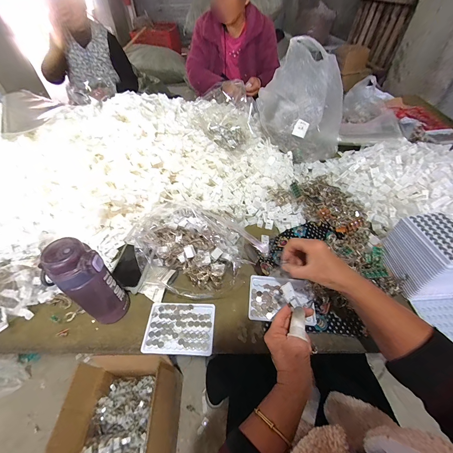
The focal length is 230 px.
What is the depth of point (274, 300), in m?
0.47
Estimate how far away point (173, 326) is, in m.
0.45
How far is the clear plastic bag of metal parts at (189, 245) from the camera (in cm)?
54.0
